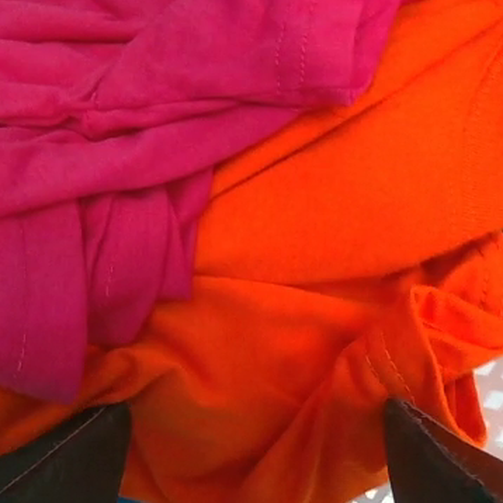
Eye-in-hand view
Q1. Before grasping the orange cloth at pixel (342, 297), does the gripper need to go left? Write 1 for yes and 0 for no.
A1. 0

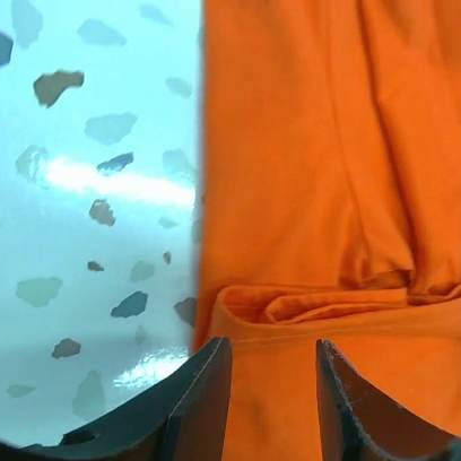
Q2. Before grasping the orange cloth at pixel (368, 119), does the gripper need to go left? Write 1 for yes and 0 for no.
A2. 0

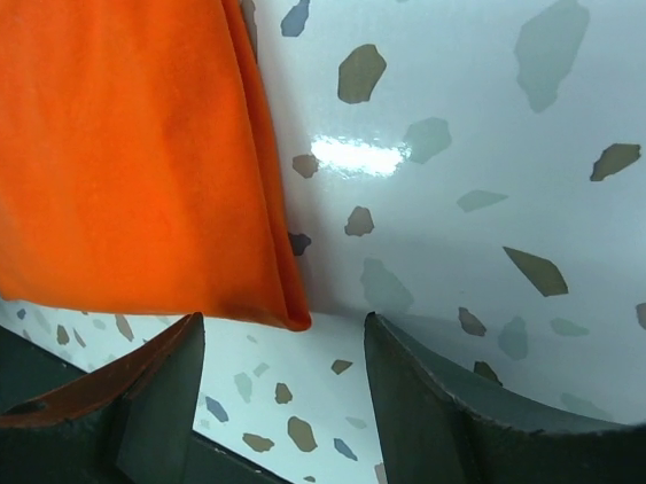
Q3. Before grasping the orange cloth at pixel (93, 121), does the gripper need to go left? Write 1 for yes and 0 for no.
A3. 1

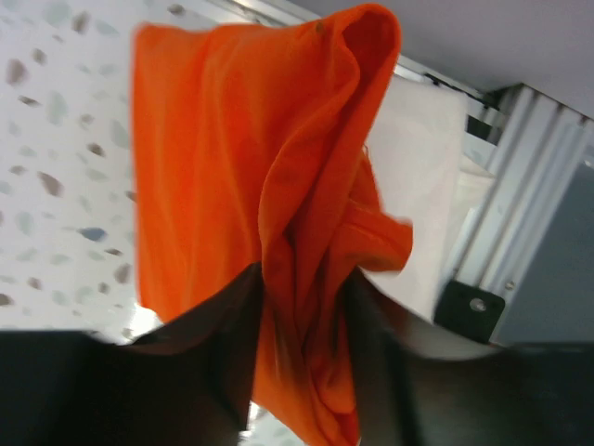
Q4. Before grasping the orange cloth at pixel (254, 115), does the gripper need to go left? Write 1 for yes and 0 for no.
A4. 1

